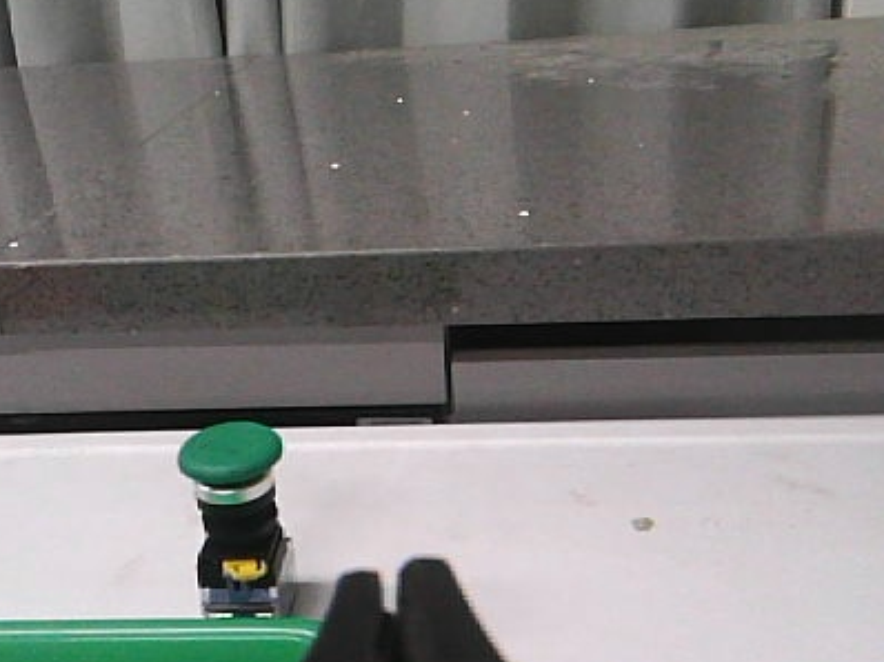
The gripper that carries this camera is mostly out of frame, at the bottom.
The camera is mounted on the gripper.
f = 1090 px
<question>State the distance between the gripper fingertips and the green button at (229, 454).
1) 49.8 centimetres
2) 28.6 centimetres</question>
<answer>2</answer>
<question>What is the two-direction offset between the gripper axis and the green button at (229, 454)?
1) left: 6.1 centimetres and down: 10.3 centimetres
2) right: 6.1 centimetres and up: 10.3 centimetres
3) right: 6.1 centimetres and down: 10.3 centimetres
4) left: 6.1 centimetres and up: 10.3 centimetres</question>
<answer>1</answer>
